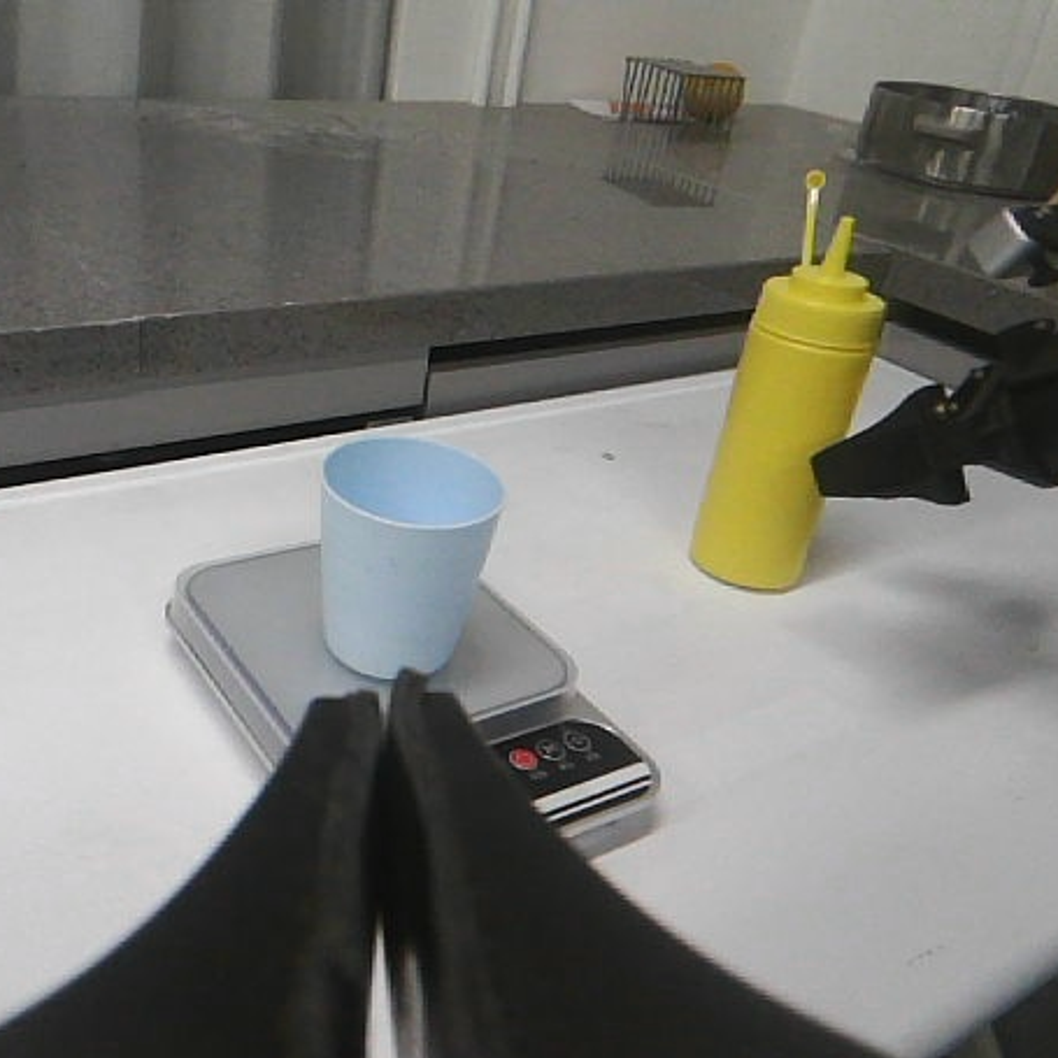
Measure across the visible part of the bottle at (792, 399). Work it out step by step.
Actual size: about 19.9 cm
Opposite edges: (733, 582), (851, 219)
Size in pixels = sqrt((851 - 733)^2 + (582 - 219)^2) = 382 px
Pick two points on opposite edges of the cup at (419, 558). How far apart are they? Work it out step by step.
Actual size: about 6.4 cm
Opposite edges: (322, 558), (484, 558)
Size in pixels = 484 - 322 = 162 px
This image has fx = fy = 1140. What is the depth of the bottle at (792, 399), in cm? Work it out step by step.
Depth = focal length * actual size / size in pixels = 1140 * 19.9 / 382 = 59.4 cm
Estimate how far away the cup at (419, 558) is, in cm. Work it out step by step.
Depth = focal length * actual size / size in pixels = 1140 * 6.4 / 162 = 45.0 cm
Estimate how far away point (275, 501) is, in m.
0.667
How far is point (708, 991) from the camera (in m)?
0.067
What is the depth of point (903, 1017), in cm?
39.8
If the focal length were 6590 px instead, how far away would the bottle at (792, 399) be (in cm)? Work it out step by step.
Depth = focal length * actual size / size in pixels = 6590 * 19.9 / 382 = 343.3 cm
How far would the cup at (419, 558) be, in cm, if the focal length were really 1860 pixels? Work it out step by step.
Depth = focal length * actual size / size in pixels = 1860 * 6.4 / 162 = 73.5 cm
